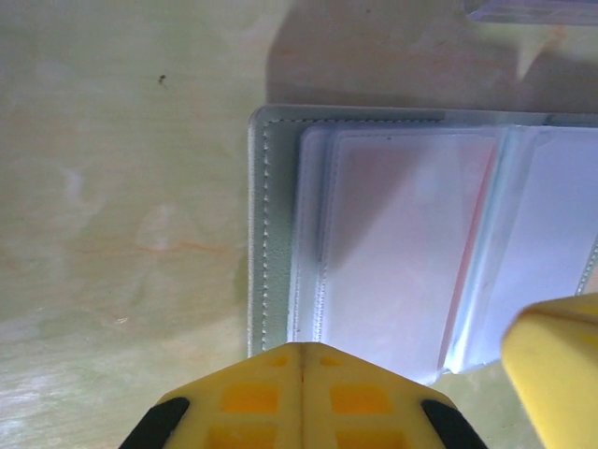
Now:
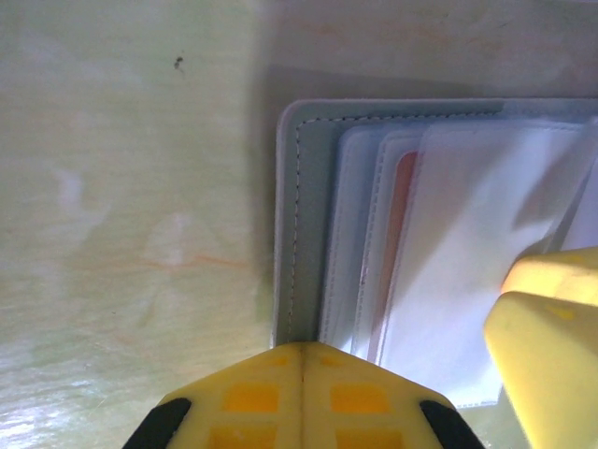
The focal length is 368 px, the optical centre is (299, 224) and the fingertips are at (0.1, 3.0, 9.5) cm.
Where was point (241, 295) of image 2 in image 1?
[220, 278]
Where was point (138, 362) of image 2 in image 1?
[131, 337]
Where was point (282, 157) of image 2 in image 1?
[252, 151]
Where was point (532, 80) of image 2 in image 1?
[469, 91]
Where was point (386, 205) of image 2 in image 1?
[341, 195]
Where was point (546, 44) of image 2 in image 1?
[478, 59]
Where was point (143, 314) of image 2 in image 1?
[135, 294]
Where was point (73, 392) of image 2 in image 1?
[74, 364]
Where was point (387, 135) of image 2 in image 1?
[339, 134]
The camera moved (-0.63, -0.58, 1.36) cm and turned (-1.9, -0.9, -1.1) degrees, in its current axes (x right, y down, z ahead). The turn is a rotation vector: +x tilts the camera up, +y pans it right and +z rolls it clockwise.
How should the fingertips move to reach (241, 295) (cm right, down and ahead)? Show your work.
Match in image 1: (220, 278)
Lens distortion: small
Corrected for the turn = (220, 278) rotated by (1.9, 0.9, 1.1) degrees = (225, 264)
Parallax in y = 264 - 295 = -31 px
Pixels from centre = 264 - 224 = 40 px
Depth = (focal length × move down - pixels from centre × move ahead) / parallax = (368 × (-0.58) - 40 × 1.36) / (-31) = (-213.44 - 54.4) / (-31) = -267.84 / (-31) = 8.6 cm
Right of the camera = (x - centre x) × depth / focal length = (241 - 299) × 8.6 / 368 = -1.4 cm
Down from the camera = (y - centre y) × depth / focal length = (295 - 224) × 8.6 / 368 = 1.7 cm
Offset = (right, down, depth) - fingertips = (-1.4, 1.7, 8.6) - (0.1, 3.0, 9.5) = (-1.5, -1.3, -0.9) cm
Is that point where the fingertips would close? maybe
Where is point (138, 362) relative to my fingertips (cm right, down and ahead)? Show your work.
Match in image 1: (131, 337)
Lens distortion: small
Corrected for the turn = (131, 337) rotated by (1.9, 0.9, 1.1) degrees = (137, 320)
Parallax in y = 320 - 362 = -42 px
Pixels from centre = 320 - 224 = 96 px
Depth = (focal length × move down - pixels from centre × move ahead) / parallax = (368 × (-0.58) - 96 × 1.36) / (-42) = (-213.44 - 130.56) / (-42) = -344 / (-42) = 8.2 cm
Right of the camera = (x - centre x) × depth / focal length = (138 - 299) × 8.2 / 368 = -3.6 cm
Down from the camera = (y - centre y) × depth / focal length = (362 - 224) × 8.2 / 368 = 3.1 cm
Offset = (right, down, depth) - fingertips = (-3.6, 3.1, 8.2) - (0.1, 3.0, 9.5) = (-3.7, 0.1, -1.3) cm
Is that point where the fingertips would close? maybe
